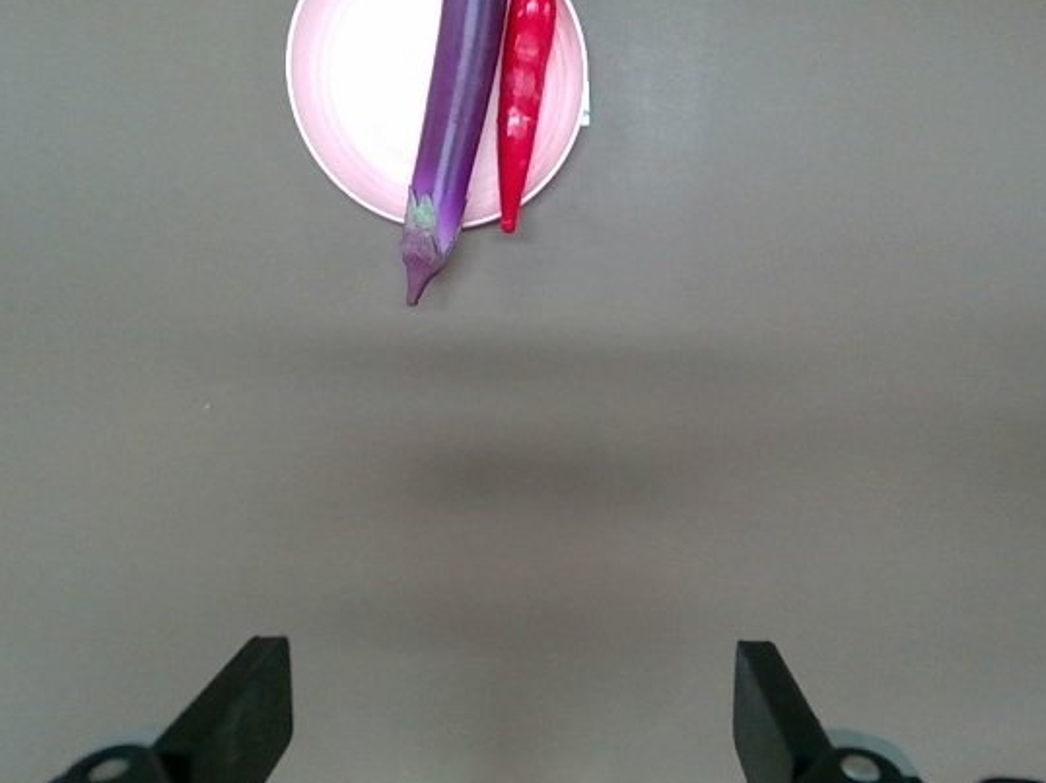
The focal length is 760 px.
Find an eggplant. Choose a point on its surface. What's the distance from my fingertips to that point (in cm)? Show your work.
Where the fingertips would meet: pixel (516, 654), depth ≈ 16.4 cm
Eggplant: pixel (452, 78), depth ≈ 45.9 cm
Forward = object depth - fingertip depth = 45.9 - 16.4 = 29.5 cm
Right of the fingertips ≈ -5.8 cm
Down from the fingertips ≈ -24.0 cm
Distance = √(forward² + right² + down²) = √(29.5² + (-5.8)² + (-24.0)²) = 38.5 cm
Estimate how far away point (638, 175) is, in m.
0.53
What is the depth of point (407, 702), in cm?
61.5
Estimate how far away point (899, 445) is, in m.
0.57
